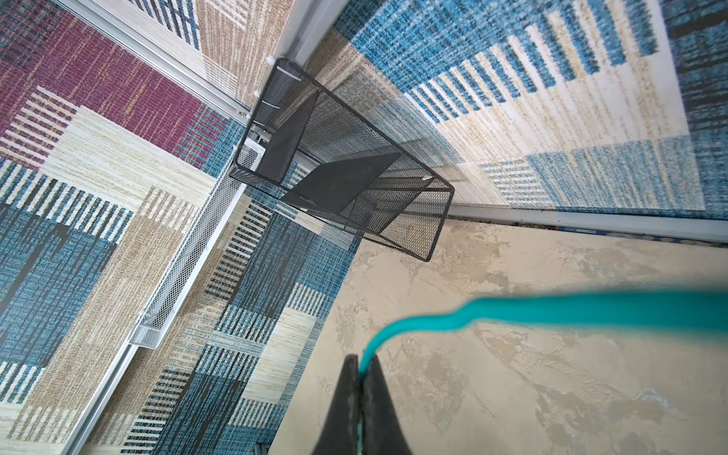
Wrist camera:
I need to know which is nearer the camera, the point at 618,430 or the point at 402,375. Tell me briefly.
It looks like the point at 618,430 is nearer.

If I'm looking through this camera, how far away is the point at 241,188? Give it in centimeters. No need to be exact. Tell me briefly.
It's roughly 57 centimetres from the lens.

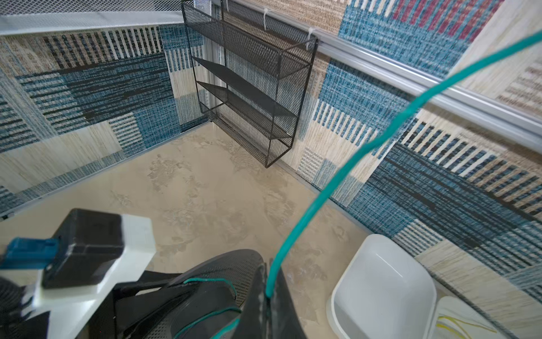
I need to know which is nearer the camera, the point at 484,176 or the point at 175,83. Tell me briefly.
It looks like the point at 484,176 is nearer.

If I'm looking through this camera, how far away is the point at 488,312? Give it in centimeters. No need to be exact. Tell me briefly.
It's roughly 46 centimetres from the lens.

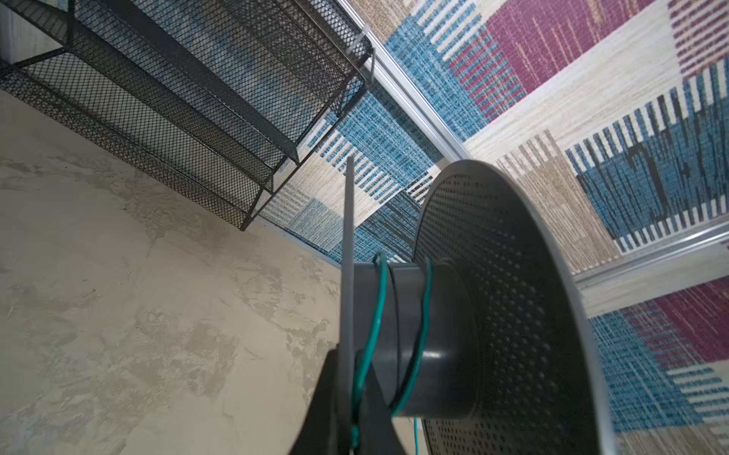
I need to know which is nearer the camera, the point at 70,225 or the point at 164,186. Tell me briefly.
It looks like the point at 70,225 is nearer.

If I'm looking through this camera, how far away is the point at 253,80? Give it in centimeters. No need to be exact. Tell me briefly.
It's roughly 41 centimetres from the lens.

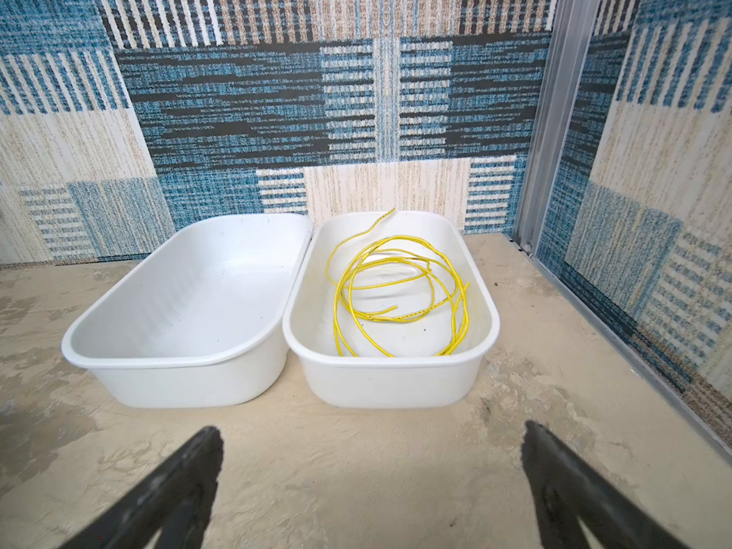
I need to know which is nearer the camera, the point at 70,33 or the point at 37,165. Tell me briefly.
It looks like the point at 70,33 is nearer.

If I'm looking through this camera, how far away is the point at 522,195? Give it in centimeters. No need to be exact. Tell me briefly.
It's roughly 49 centimetres from the lens.

